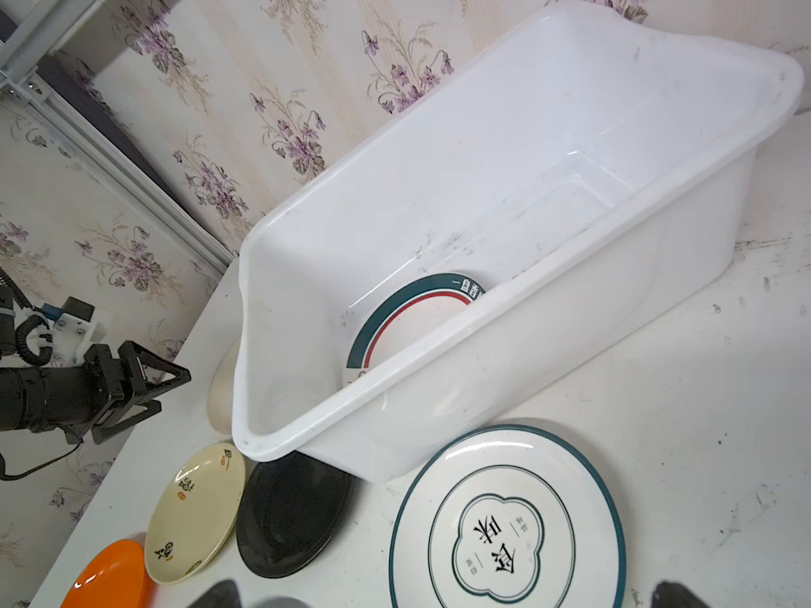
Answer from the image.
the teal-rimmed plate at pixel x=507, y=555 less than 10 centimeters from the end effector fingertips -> No.
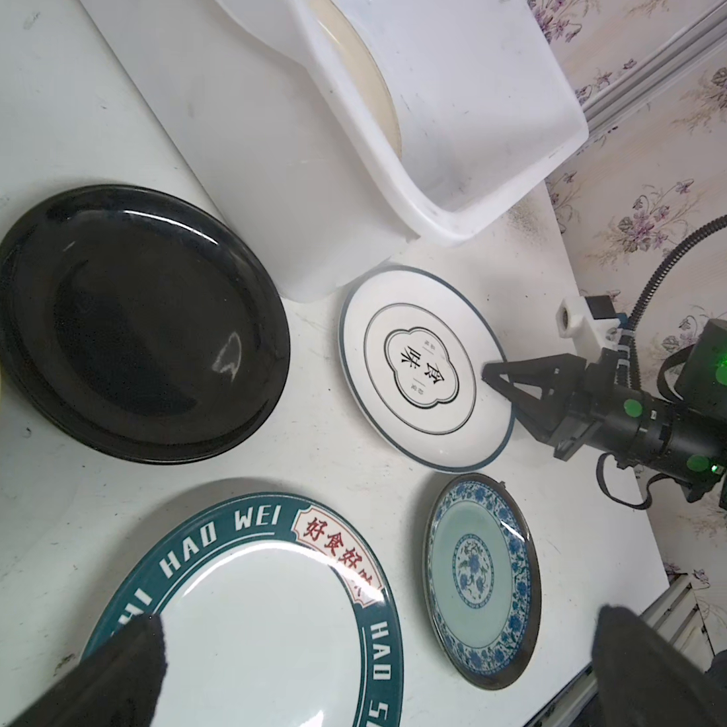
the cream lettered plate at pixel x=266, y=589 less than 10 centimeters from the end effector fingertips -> No.
